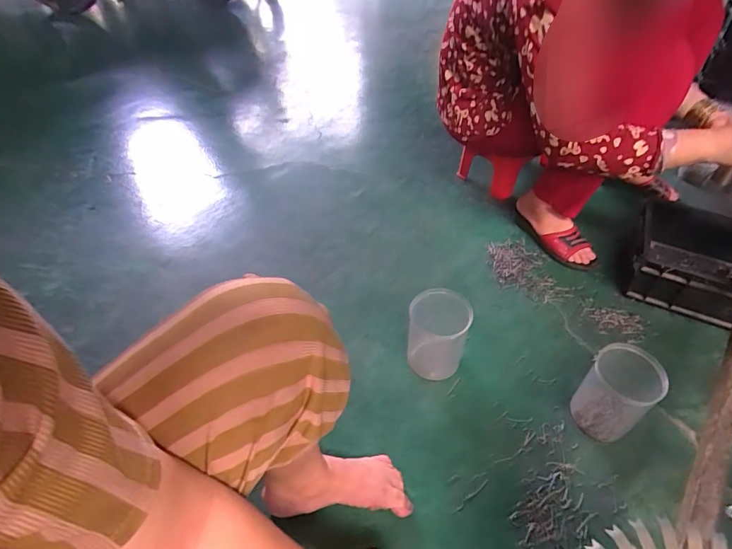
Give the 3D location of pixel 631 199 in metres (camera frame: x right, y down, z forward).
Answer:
(0.703, -0.199, 1.091)

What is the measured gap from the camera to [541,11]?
2.179ft

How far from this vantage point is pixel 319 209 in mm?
1146

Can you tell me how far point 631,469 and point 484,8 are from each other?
83.1cm

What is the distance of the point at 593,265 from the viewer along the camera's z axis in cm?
95.1

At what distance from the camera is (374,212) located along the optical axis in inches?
45.69

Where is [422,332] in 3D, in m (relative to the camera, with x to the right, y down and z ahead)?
(0.101, 0.103, 0.764)

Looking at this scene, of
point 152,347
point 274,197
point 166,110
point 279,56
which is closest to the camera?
point 152,347

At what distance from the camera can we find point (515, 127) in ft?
2.983

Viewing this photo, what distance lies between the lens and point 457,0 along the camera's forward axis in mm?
811

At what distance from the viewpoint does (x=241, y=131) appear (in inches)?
58.18

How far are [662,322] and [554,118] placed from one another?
2.008 feet

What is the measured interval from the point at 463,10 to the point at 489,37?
6.9cm

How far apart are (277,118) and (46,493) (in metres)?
1.380

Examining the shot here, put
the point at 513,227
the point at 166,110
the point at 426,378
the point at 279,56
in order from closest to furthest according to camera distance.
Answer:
1. the point at 426,378
2. the point at 513,227
3. the point at 166,110
4. the point at 279,56

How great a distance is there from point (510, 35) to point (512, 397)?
2.140ft

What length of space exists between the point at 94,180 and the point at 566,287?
1188mm

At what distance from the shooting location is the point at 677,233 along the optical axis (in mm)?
969

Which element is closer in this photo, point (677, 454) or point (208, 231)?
point (677, 454)

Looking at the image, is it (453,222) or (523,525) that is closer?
(523,525)

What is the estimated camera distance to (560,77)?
0.994 m

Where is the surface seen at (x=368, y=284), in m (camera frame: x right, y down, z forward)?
(0.009, 0.023, 0.969)
